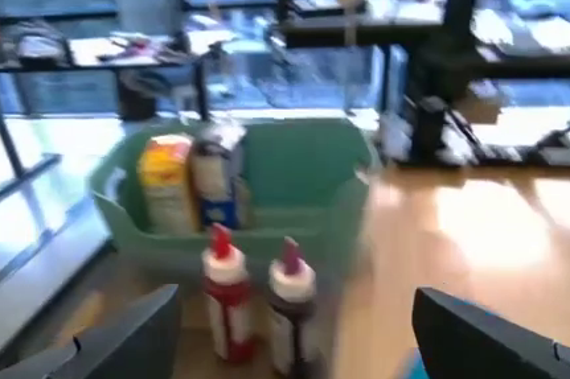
fingertip advance needed to reach the teal plastic bin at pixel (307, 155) - 42.9 cm
left/right shift for the teal plastic bin - 5.1 cm right
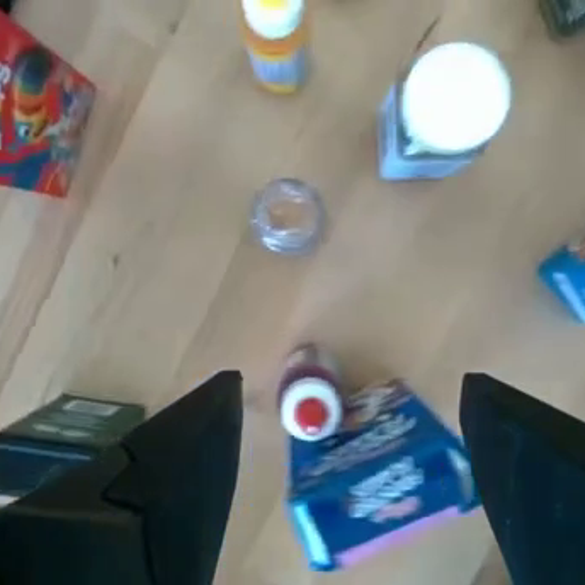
fingertip advance needed to reach the red-capped bottle - 12.8 cm
left/right shift for the red-capped bottle - 0.9 cm left
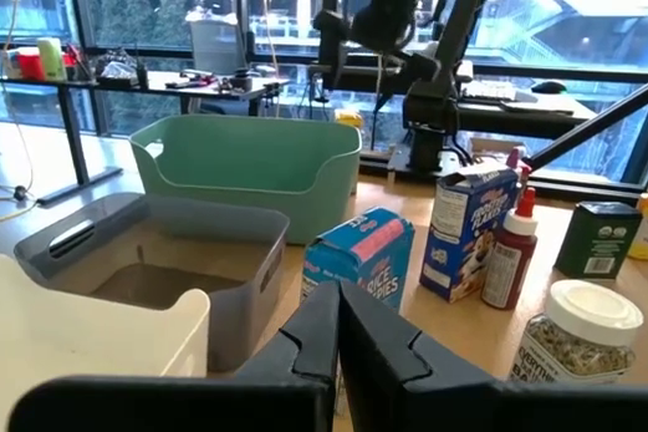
fingertip advance needed to reach the blue cereal box at pixel (476, 192) - 24.6 cm
left/right shift for the grey bin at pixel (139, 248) - 18.2 cm left
